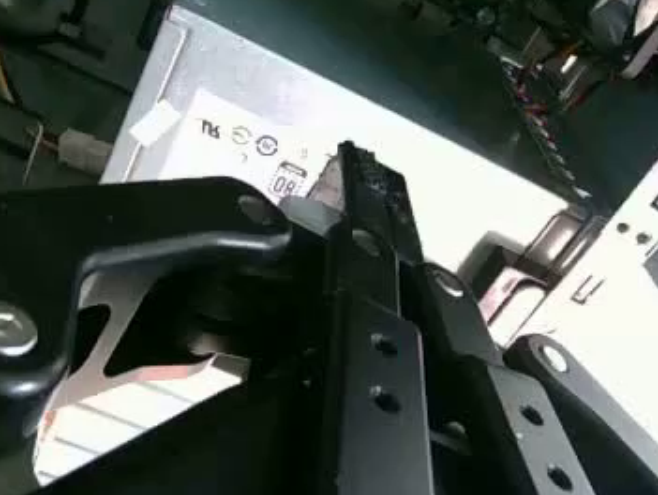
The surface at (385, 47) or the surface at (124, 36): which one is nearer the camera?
surface at (385, 47)
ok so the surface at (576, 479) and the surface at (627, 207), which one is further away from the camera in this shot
surface at (627, 207)
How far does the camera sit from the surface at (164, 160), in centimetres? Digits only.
22.2
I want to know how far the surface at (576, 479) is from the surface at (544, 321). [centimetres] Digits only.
15.3
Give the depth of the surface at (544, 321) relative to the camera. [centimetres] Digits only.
23.6
